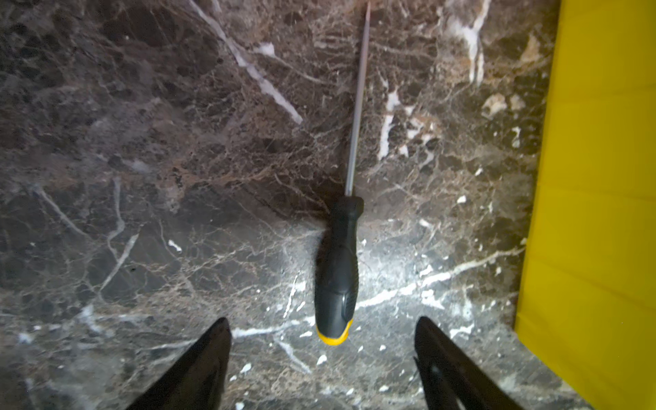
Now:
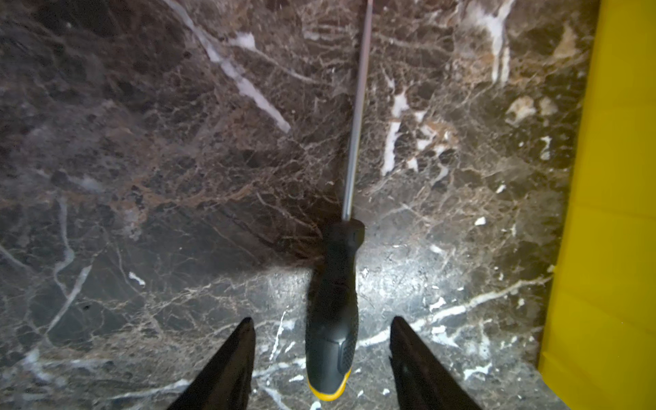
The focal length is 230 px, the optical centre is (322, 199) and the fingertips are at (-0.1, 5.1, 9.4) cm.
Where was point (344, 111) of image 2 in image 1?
[347, 106]
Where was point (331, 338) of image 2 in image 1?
[337, 290]
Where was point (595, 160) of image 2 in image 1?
[556, 147]
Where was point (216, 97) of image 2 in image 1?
[243, 95]
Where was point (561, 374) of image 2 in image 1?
[532, 331]
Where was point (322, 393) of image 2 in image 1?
[328, 338]
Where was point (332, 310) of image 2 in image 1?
[337, 268]
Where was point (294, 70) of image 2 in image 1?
[305, 73]
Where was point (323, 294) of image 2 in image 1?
[330, 257]
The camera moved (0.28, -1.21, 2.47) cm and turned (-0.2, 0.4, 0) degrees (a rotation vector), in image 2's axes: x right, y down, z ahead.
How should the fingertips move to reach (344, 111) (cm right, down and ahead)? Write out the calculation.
In image 1: (347, 106)
Lens distortion: small
Without the rotation = (347, 106) rotated by (0.2, -0.4, 0) degrees = (345, 105)
Disparity in y = 105 − 111 = -6 px, too small to triangulate
Depth by eye ≈ 11.5 cm
Right of the camera ≈ 1.1 cm
Down from the camera ≈ -4.1 cm
From the fingertips = (right, down, depth) − fingertips = (1.1, -4.1, 11.5) − (-0.1, 5.1, 9.4) = (1.2, -9.2, 2.1) cm
Between the fingers? no
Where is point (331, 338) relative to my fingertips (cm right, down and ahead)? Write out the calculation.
In image 1: (337, 290)
Lens distortion: small
Without the rotation = (337, 290) rotated by (0.2, -0.4, 0) degrees = (335, 289)
Disparity in y = 289 − 338 = -49 px
Pixels from centre = 289 − 199 = 90 px
Depth = (focal length × move down − pixels from centre × move ahead) / disparity = (230 × (-1.21) − 90 × 2.47) / (-49) = (-278.3 − 222.3) / (-49) = -500.6 / (-49) = 10.2 cm
Right of the camera ≈ 0.4 cm
Down from the camera ≈ 5.8 cm
From the fingertips = (right, down, depth) − fingertips = (0.4, 5.8, 10.2) − (-0.1, 5.1, 9.4) = (0.5, 0.7, 0.8) cm
Between the fingers? yes
